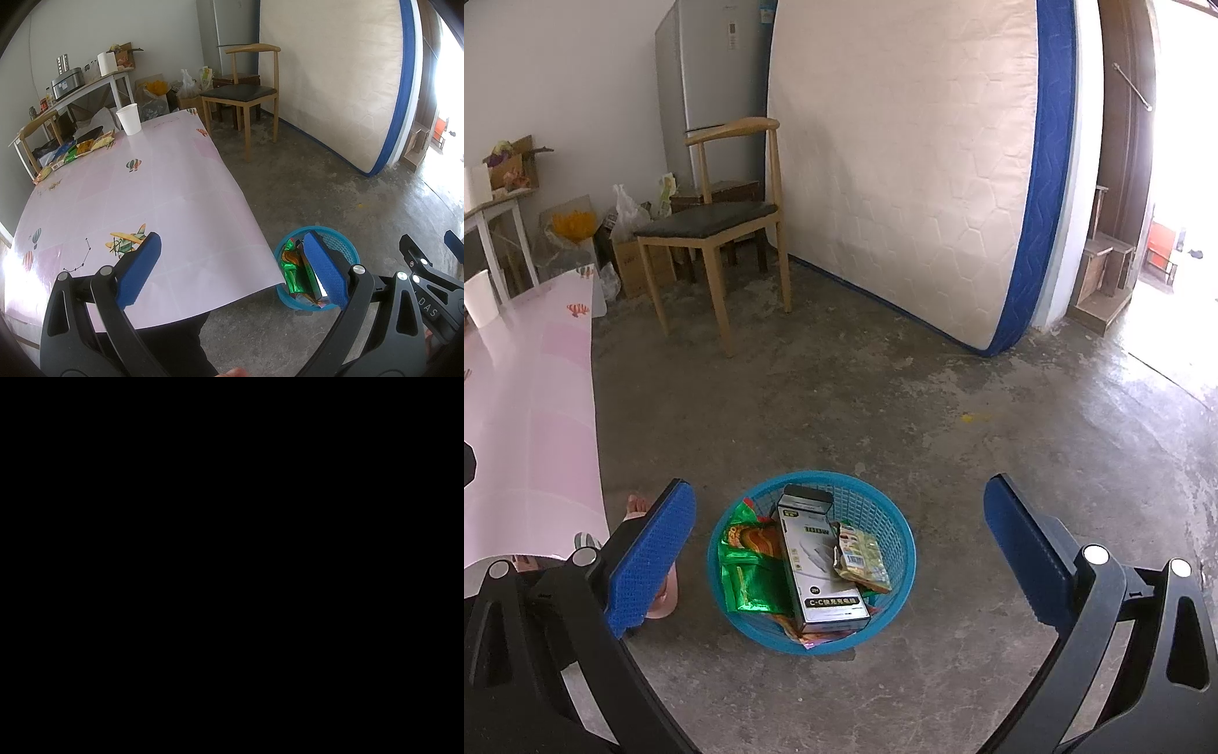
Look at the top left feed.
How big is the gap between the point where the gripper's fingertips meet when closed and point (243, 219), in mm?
98

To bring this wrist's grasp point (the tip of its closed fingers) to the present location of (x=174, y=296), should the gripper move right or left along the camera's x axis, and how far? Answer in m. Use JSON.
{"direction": "left", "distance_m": 0.055}

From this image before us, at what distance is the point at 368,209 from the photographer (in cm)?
73.8

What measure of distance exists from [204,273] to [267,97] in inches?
40.72

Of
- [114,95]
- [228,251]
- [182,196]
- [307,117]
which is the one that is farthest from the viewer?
[307,117]

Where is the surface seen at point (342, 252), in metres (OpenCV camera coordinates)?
(0.330, 0.204, 0.434)

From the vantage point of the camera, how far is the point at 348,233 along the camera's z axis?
666mm

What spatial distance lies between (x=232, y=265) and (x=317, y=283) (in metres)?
0.310

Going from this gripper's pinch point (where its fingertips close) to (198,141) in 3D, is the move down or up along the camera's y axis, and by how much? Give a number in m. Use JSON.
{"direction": "up", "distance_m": 0.135}

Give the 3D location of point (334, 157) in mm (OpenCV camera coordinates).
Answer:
(717, -195, 1105)

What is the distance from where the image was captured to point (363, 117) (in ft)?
2.625

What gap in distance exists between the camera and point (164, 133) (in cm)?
43.8

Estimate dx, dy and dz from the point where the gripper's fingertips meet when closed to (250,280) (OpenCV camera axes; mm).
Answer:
(16, 56, 22)

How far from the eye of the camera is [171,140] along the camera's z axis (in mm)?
400

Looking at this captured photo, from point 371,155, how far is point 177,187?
1101 millimetres

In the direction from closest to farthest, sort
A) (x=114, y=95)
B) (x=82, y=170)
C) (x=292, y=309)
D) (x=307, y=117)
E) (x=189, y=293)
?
(x=189, y=293)
(x=82, y=170)
(x=292, y=309)
(x=114, y=95)
(x=307, y=117)

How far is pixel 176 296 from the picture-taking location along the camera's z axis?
138 mm

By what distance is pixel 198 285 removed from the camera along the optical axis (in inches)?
5.83

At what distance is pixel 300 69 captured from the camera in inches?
43.43

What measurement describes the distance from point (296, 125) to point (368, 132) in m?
0.682

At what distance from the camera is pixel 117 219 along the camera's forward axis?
21.8 centimetres

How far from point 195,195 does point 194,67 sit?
2417 millimetres

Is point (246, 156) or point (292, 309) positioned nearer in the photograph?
point (292, 309)

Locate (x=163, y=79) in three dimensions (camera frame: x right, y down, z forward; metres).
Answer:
(-0.931, -1.411, 1.944)

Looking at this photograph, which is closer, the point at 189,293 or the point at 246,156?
the point at 189,293

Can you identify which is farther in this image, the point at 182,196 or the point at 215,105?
the point at 215,105

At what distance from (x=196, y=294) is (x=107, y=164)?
1.235ft
